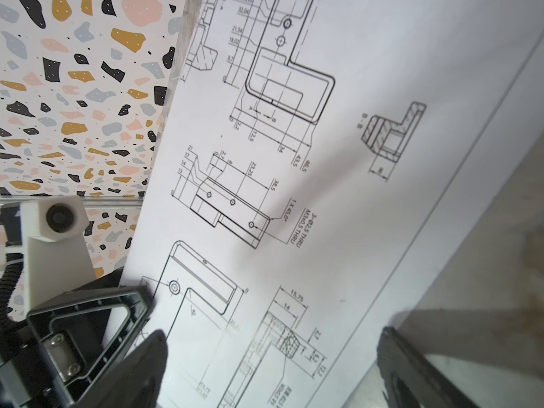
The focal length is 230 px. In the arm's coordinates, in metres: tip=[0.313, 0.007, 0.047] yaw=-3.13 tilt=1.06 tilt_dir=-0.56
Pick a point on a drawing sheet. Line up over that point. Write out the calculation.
Drawing sheet: pixel (356, 119)
Spot straight below the gripper: (318, 322)
Error right in the image ≈ 0.020 m
Error up in the image ≈ 0.084 m
Image right, in the arm's axes = (cos(yaw), sin(yaw)) = (cos(-3.13), sin(-3.13)) = (-1.000, -0.012)
Image up, in the arm's axes = (-sin(yaw), cos(yaw)) = (0.012, -1.000)
Move = error right * image right + error up * image up = 0.020 * (-1.000, -0.012) + 0.084 * (0.012, -1.000) = (-0.019, -0.084) m
Goal = tip + move = (0.313, 0.007) + (-0.019, -0.084) = (0.294, -0.077) m
Distance to move = sqrt((-0.019)^2 + (-0.084)^2) = 0.086 m
Lined up before moving (within 0.02 m)? 0.086 >= 0.02, so no
